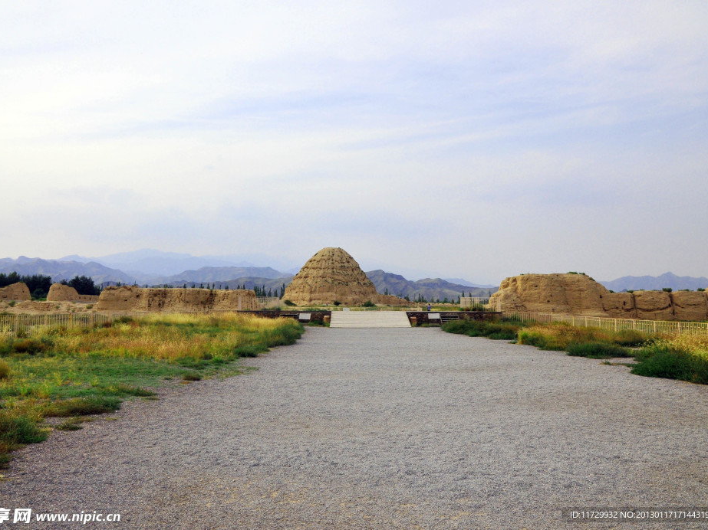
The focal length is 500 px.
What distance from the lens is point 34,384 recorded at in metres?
7.83

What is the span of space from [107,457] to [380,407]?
390 centimetres

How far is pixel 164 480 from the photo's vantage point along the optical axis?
4.16 m

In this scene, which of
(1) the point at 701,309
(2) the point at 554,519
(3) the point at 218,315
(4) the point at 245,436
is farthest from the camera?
(1) the point at 701,309

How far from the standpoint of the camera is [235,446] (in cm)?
523

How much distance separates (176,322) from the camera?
82.3ft

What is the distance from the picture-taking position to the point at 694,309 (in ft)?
118

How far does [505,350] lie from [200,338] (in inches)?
396

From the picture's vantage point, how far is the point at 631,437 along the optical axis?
572 centimetres

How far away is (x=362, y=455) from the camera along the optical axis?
16.3 ft

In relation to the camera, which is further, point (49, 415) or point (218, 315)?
point (218, 315)

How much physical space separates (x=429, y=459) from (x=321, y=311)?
94.2 ft

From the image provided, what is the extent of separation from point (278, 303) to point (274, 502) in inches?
1738

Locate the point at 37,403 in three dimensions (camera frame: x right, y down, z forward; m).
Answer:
(-4.28, 1.87, 6.70)

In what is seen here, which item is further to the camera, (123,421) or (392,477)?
(123,421)

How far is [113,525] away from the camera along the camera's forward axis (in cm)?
334

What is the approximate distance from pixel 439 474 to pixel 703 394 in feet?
21.4

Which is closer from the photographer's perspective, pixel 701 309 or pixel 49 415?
pixel 49 415

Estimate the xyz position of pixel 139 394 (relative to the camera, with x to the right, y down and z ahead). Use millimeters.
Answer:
(-3423, 2081, 7926)

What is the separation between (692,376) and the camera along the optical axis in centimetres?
976

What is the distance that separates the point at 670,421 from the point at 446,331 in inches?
804

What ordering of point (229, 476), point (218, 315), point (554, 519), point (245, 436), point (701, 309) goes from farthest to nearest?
point (701, 309) → point (218, 315) → point (245, 436) → point (229, 476) → point (554, 519)

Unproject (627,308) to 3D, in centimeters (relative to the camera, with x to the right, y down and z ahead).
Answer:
(2055, 326, 3743)
